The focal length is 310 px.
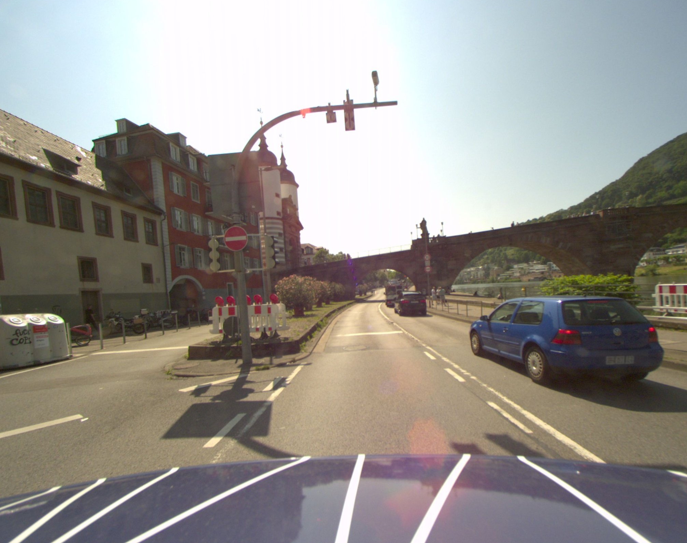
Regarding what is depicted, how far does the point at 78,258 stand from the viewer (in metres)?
21.8

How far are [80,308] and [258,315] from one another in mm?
18623

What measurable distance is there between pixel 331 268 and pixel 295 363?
46352 mm

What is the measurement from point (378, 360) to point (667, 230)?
6010cm

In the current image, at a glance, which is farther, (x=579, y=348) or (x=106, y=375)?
(x=106, y=375)

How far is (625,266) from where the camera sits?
1689 inches

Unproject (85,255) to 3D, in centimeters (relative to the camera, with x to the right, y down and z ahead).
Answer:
(-1716, -93, 2221)

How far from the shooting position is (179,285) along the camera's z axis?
3340 centimetres

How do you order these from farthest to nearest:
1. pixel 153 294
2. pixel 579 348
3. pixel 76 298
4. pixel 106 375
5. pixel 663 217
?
pixel 663 217 > pixel 153 294 > pixel 76 298 > pixel 106 375 > pixel 579 348

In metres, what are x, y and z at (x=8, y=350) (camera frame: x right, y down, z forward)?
(-9.13, 2.21, 8.96)

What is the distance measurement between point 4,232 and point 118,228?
302 inches

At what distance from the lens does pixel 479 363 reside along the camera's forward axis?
22.4 ft

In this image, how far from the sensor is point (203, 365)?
8437mm

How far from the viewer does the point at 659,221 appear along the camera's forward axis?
44.3 metres

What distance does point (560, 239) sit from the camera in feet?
153

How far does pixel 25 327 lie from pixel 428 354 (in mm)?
11664

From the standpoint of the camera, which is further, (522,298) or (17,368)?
(522,298)

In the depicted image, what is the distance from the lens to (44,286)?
19325 mm

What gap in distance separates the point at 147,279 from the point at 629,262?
5999 centimetres

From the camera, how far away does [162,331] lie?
2139 cm

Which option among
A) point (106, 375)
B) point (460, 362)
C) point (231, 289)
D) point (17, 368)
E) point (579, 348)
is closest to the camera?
point (579, 348)

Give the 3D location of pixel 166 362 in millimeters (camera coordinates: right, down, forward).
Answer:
(-5341, 2791, 9599)

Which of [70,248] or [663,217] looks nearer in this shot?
[70,248]
